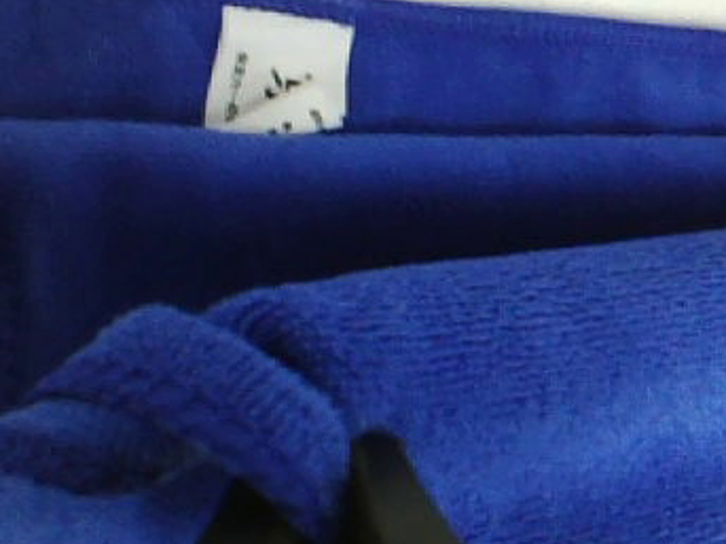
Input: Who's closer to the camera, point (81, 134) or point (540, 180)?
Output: point (81, 134)
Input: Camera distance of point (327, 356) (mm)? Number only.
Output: 124
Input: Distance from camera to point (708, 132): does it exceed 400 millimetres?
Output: No
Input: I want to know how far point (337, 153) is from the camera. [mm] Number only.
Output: 181
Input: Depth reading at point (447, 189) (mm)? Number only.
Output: 188
